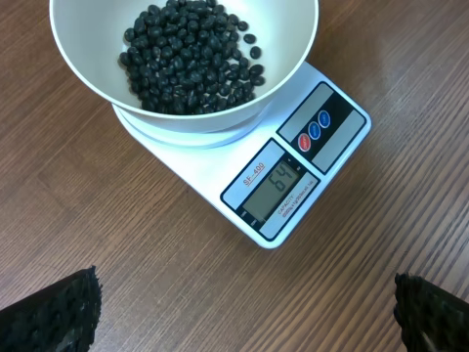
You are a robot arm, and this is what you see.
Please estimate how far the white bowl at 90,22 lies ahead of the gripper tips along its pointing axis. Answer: 17.7 centimeters.
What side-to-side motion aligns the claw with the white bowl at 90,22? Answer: 11.6 centimeters to the left, more or less.
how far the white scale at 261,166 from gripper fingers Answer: roughly 17.2 centimeters
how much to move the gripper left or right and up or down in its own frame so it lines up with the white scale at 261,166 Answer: Shift 0.6 centimeters to the right and 3.6 centimeters down.
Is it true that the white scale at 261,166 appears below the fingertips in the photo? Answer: No.
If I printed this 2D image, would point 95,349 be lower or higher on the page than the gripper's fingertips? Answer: Point 95,349 is lower in the 2D image.
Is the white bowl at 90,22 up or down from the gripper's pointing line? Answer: In the end effector's frame, pointing straight at the white bowl at 90,22 requires the gripper to move up.
